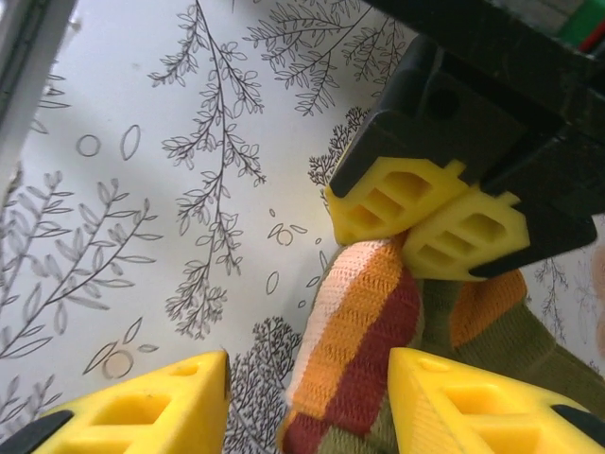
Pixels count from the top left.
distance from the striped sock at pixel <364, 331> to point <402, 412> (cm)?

2.5cm

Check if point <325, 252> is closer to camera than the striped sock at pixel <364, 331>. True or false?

false

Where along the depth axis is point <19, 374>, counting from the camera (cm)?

9.2cm

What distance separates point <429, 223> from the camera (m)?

0.095m

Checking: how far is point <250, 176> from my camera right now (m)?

0.129m

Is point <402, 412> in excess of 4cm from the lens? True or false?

true

